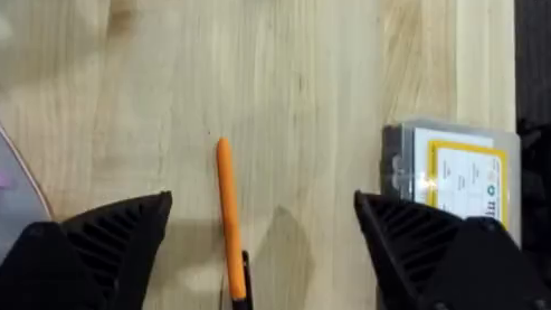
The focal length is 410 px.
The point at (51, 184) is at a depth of 24.5 cm.
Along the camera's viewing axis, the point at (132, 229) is 17.0 cm out.
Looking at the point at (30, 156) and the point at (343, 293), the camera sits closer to the point at (30, 156).
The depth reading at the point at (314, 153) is 32.9 cm.
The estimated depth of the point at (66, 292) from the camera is 13.0 cm.
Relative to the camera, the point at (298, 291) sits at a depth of 31.2 cm.
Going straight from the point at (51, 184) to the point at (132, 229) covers 10.8 cm.
